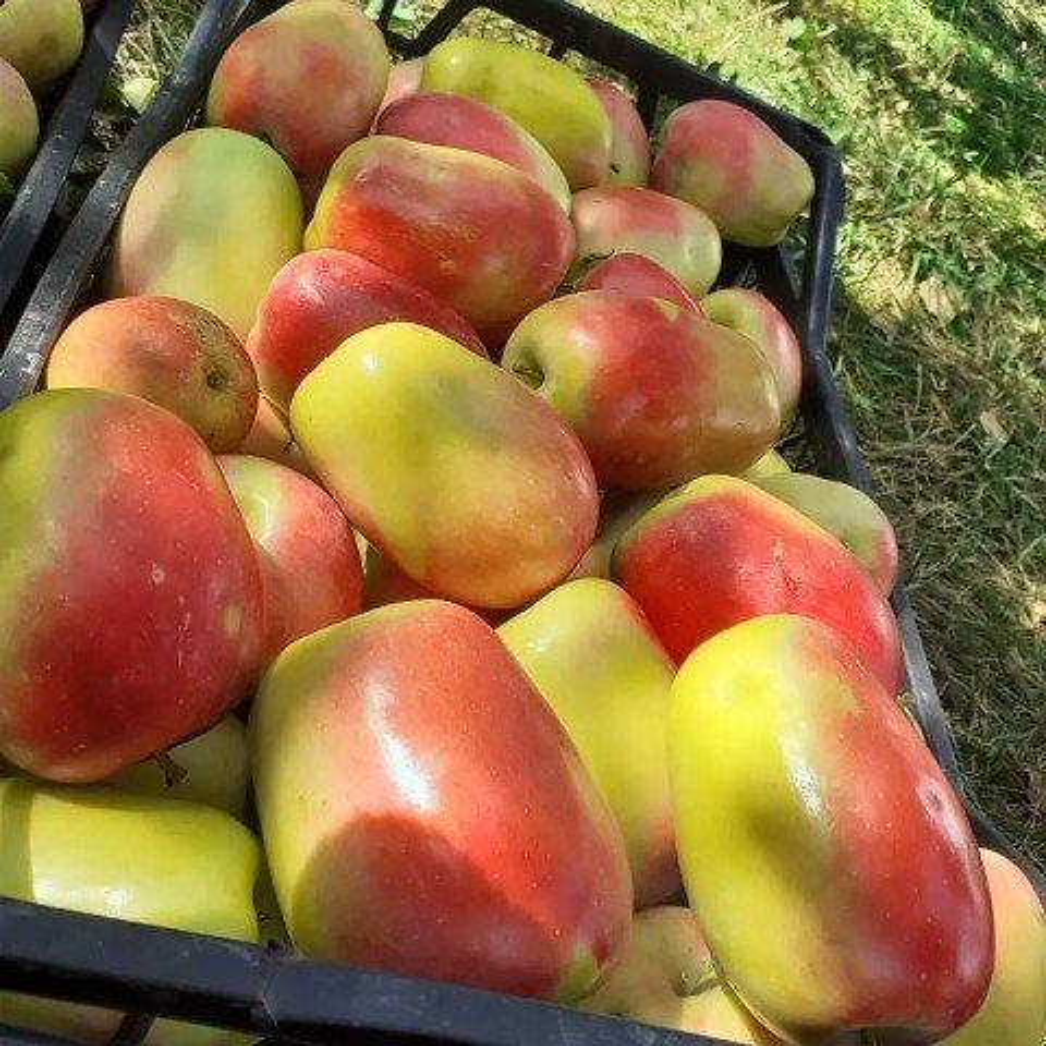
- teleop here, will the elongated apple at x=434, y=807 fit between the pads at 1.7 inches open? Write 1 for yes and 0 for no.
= 0
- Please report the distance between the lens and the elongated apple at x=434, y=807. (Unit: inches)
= 16.3
